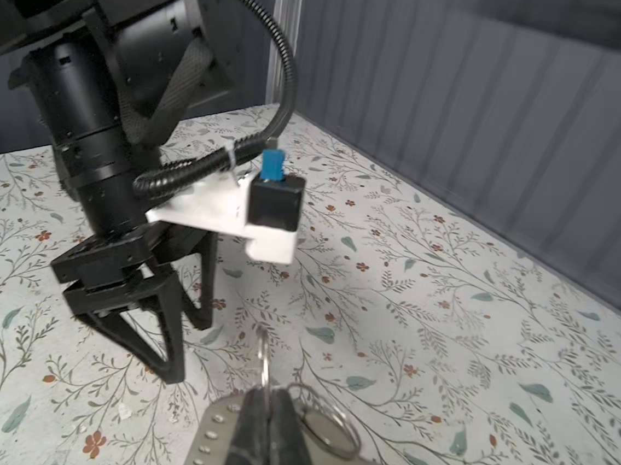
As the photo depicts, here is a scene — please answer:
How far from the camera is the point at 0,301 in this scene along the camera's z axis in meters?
0.373

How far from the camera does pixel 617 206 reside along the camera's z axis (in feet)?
1.756

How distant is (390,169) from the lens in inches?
29.80

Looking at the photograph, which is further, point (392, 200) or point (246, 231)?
point (392, 200)

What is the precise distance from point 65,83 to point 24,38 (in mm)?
27

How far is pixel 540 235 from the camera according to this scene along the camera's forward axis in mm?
618

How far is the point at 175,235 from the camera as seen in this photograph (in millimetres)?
223

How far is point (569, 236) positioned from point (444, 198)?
0.643ft

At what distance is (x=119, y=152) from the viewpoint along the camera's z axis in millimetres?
203

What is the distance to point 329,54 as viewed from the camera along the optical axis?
0.816 meters

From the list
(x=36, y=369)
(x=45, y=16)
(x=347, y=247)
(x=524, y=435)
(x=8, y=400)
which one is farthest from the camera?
(x=347, y=247)

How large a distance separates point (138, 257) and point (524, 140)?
1.938 ft

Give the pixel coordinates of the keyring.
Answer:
(356, 437)

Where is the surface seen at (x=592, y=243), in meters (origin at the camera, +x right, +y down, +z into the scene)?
(0.392, 0.010, 0.572)

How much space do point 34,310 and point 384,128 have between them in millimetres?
658

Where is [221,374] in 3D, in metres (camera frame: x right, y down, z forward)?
(-0.090, 0.130, 0.367)

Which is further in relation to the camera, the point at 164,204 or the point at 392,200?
the point at 392,200

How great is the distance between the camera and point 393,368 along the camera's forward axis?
0.411 m
